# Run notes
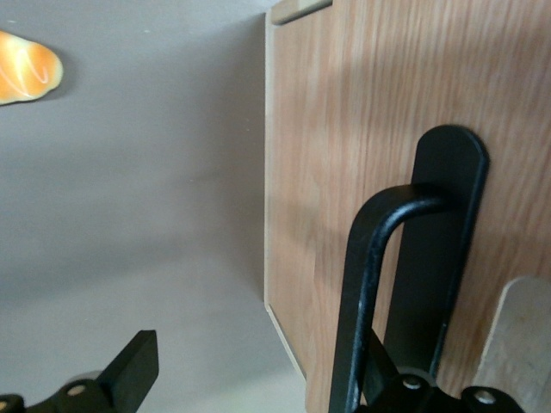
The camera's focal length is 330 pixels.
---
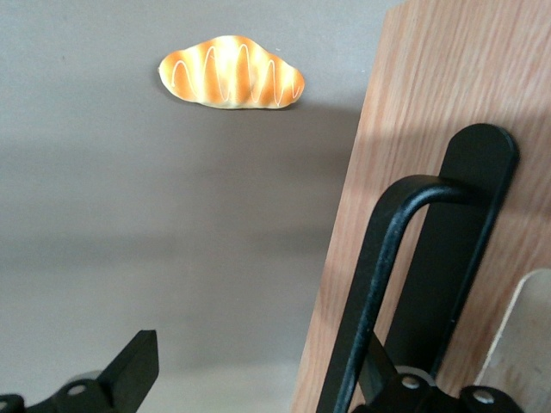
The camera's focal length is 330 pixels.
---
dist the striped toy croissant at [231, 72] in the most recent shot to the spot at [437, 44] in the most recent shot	19 cm
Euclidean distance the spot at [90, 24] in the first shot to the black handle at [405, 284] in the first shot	31 cm
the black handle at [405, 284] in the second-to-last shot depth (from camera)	15 cm
